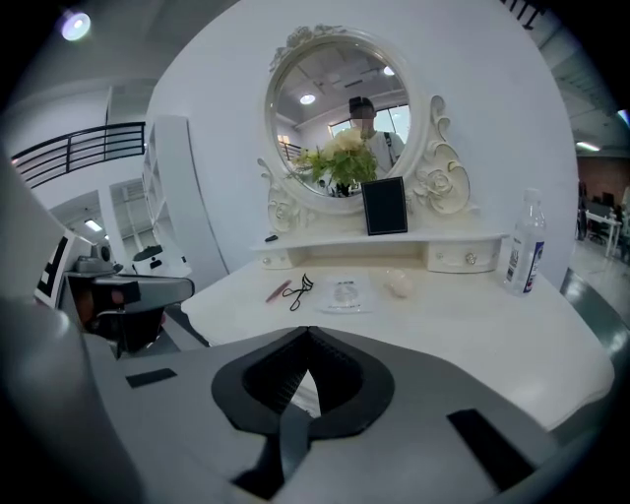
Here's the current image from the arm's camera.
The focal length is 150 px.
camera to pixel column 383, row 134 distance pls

Roughly 13 inches from the viewpoint.

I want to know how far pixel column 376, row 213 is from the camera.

Estimated at 12 inches.

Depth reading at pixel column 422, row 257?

13 inches or so.

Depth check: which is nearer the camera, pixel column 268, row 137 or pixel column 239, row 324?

pixel column 239, row 324

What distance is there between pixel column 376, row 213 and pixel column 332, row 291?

About 8 inches.

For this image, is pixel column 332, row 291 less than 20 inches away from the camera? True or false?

True.

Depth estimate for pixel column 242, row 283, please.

It's about 18 inches away.

